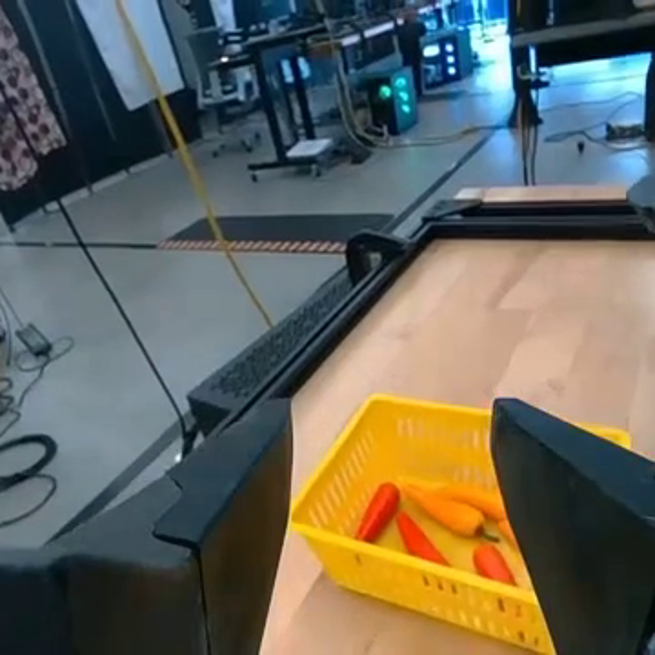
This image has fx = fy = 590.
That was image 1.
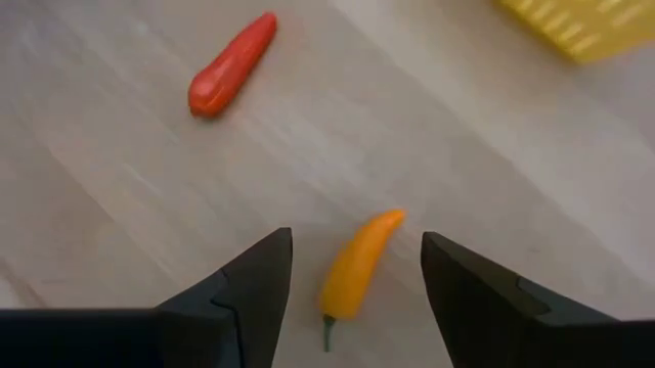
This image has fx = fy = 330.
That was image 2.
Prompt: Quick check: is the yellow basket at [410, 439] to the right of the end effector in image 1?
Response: Yes

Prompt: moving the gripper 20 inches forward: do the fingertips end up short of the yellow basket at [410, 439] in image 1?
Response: No

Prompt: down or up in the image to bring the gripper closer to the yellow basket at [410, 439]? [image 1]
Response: Down

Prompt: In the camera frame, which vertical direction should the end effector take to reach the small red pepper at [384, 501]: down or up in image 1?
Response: Down

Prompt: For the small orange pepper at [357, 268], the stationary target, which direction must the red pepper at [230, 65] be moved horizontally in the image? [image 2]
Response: Right

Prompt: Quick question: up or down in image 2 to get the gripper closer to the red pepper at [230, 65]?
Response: Up

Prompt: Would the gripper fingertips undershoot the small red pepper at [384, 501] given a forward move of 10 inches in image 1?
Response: No

